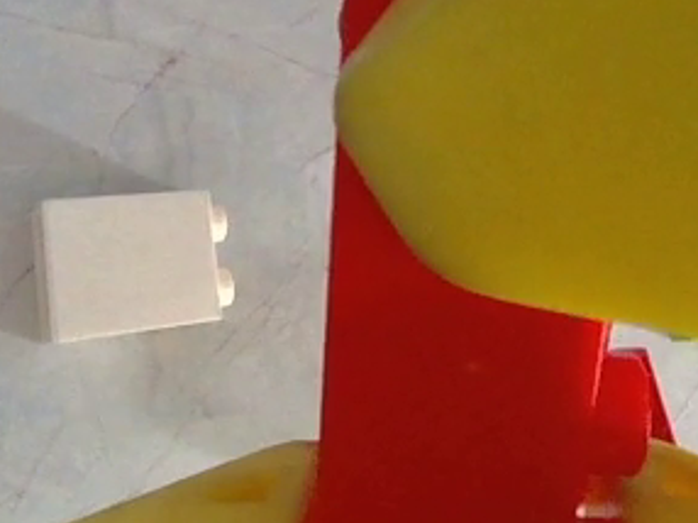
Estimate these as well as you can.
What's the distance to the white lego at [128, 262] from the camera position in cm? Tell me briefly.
Roughly 21.8 centimeters from the viewpoint.
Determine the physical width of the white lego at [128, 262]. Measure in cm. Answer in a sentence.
It measures about 3.9 centimeters.
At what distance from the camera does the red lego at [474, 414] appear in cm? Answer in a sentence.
The red lego at [474, 414] sits about 7.5 centimeters away.
